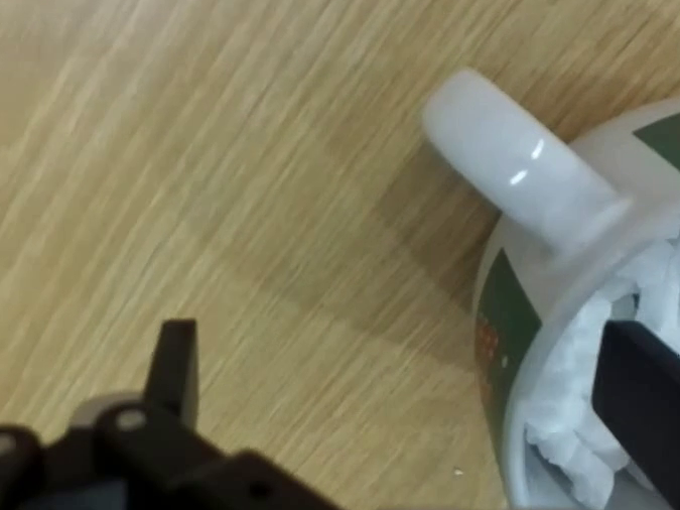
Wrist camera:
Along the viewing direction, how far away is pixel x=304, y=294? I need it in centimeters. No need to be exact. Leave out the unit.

24

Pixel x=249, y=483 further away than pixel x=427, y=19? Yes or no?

No.

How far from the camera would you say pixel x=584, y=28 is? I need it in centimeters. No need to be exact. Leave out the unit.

21

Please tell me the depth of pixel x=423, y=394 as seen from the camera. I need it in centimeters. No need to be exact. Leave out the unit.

25

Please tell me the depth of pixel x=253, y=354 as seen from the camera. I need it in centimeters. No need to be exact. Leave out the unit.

25

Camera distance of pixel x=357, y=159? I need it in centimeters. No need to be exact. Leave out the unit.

22

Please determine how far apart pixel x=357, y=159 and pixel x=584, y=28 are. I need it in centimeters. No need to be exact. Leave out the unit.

7

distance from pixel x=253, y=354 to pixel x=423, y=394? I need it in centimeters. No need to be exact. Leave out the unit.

6

